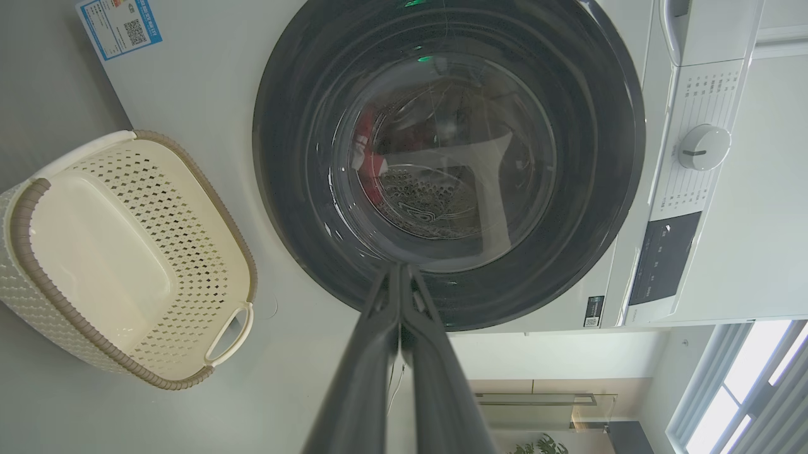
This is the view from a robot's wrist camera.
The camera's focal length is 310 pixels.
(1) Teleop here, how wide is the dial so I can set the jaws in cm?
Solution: about 5.0 cm
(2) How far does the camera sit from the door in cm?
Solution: about 33.1 cm
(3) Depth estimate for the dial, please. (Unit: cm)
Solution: about 31.4 cm
